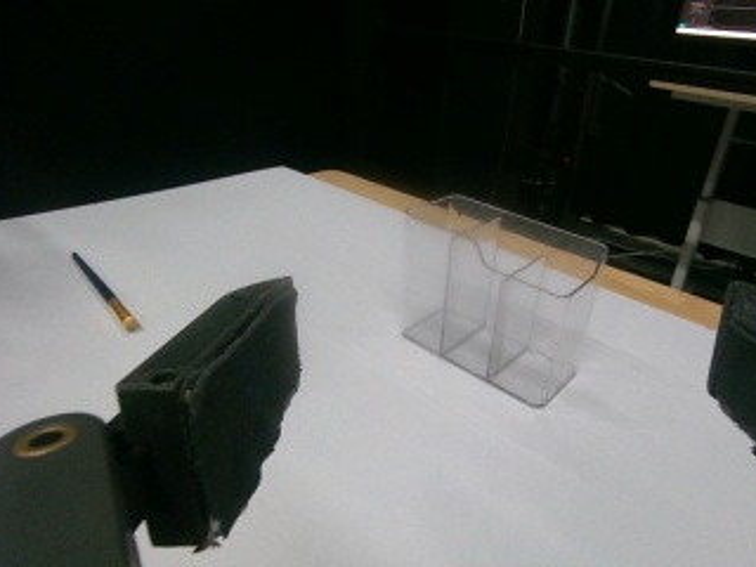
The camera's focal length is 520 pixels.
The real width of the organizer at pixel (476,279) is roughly 13 cm.
